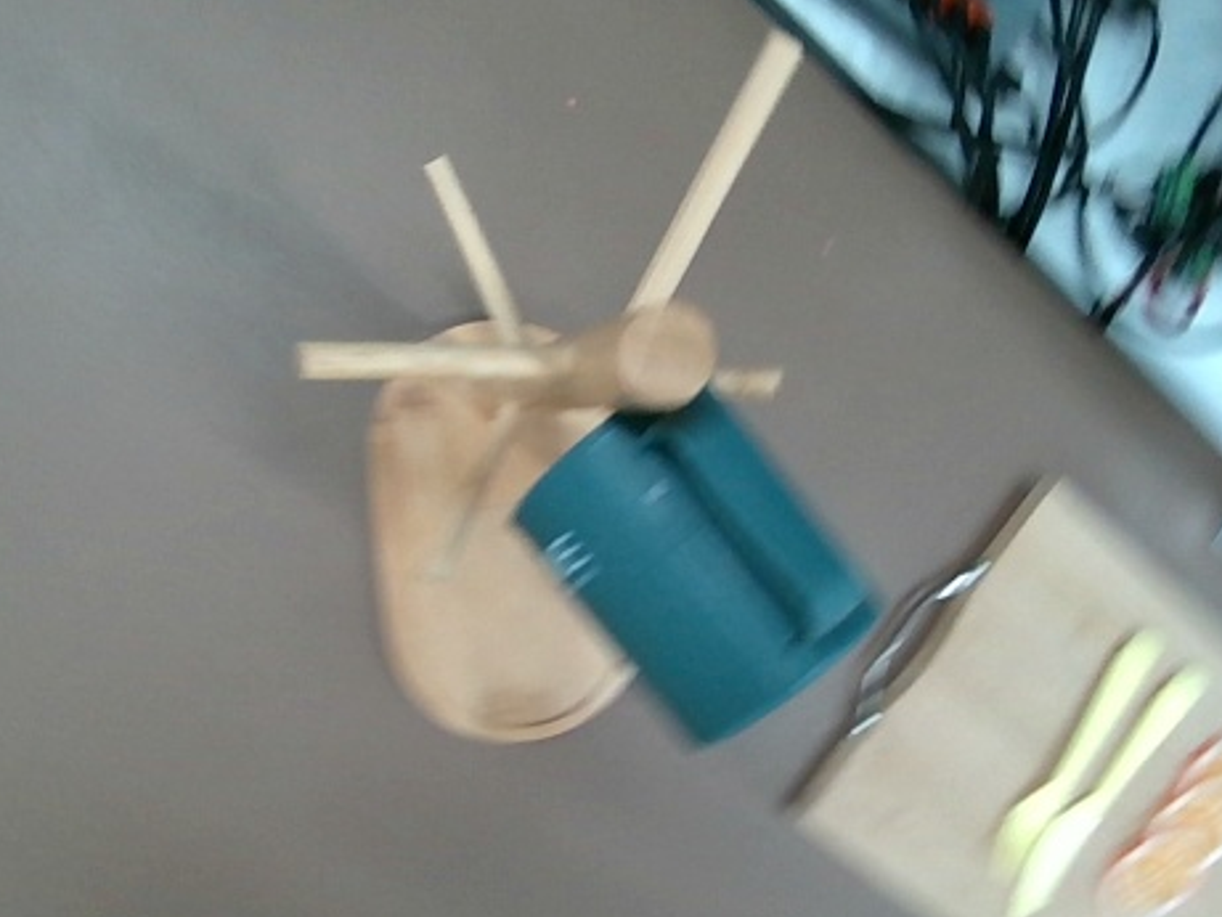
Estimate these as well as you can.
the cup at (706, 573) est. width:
9.4 centimetres
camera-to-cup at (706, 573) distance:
29.3 centimetres
